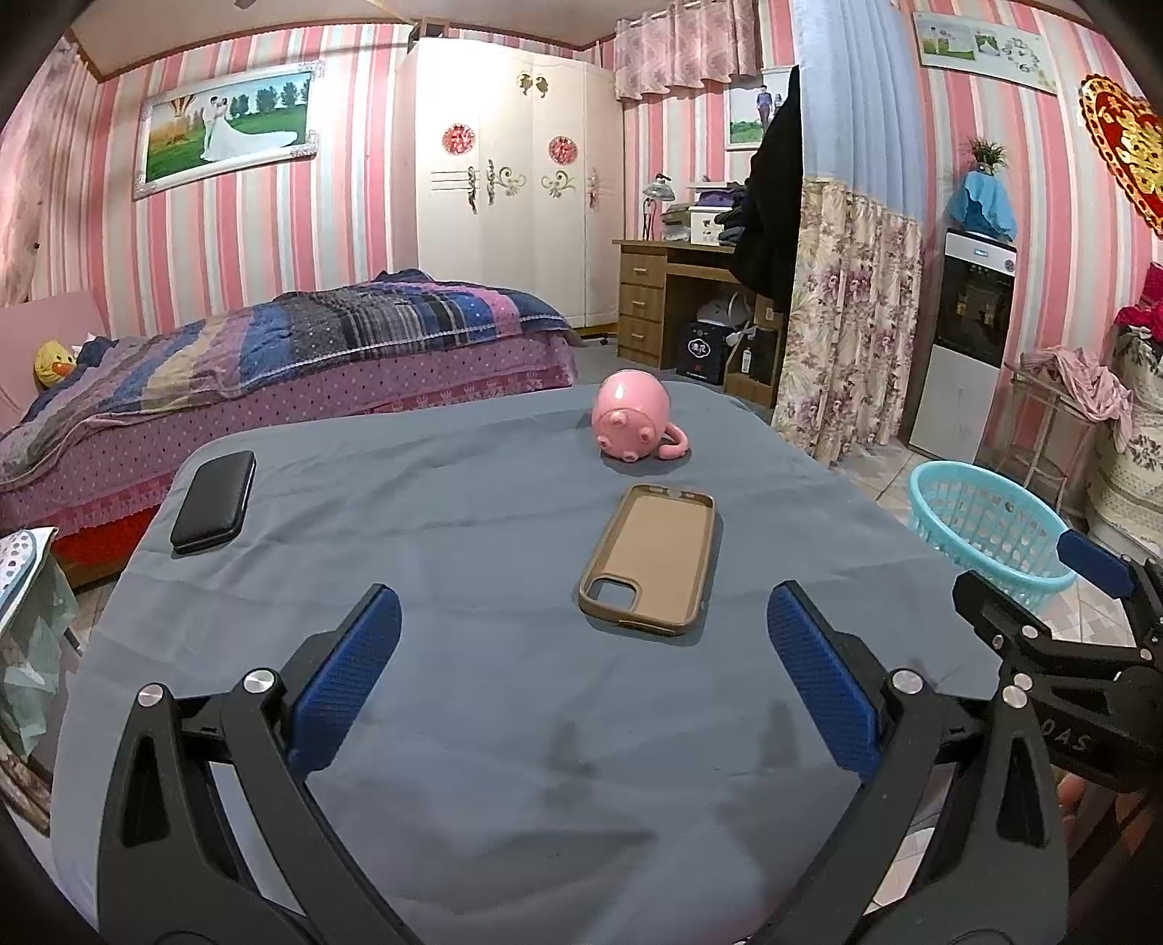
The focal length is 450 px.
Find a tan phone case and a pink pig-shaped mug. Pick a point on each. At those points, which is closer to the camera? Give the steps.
Tan phone case: at (656, 543), depth: about 32.6 cm
Pink pig-shaped mug: at (632, 408), depth: about 41.8 cm
Depths: 32.6 < 41.8
Answer: tan phone case
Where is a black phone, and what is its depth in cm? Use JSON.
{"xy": [211, 513], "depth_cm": 31.2}
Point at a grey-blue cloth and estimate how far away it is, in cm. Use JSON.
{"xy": [551, 775], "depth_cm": 17.2}
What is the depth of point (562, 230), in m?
2.789
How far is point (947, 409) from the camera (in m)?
1.470
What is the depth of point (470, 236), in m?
2.436
